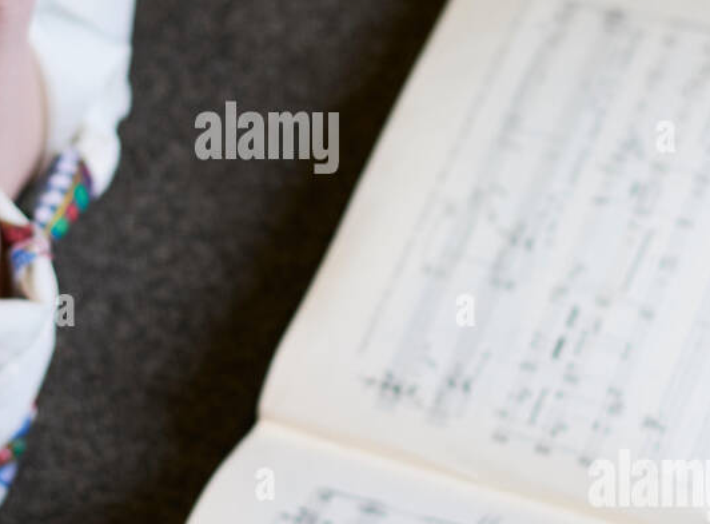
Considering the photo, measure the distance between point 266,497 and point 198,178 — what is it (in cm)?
21

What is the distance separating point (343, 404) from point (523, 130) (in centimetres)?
17

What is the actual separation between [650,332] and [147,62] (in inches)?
12.1

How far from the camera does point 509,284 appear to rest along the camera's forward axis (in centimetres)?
77

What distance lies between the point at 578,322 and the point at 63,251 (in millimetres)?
253

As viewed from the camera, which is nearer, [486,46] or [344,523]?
[344,523]

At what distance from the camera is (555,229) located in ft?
2.56

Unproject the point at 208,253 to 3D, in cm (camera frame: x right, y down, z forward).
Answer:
(-7, 0, 82)

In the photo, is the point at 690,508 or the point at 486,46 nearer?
the point at 690,508

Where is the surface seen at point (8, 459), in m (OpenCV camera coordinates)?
(-0.15, 0.09, 0.74)

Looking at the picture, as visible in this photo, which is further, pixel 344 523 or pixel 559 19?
pixel 559 19

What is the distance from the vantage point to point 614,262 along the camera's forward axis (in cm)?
77

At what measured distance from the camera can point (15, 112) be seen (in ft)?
2.43

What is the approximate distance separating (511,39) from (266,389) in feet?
0.75

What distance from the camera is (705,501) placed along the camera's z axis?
703 millimetres

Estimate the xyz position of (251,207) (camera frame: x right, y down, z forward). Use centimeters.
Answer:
(-5, -3, 83)

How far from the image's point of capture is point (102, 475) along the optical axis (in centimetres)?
76

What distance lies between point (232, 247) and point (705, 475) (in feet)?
0.82

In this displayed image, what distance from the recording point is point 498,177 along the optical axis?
795mm

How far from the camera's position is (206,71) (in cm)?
89

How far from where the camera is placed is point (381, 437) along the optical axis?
0.72m
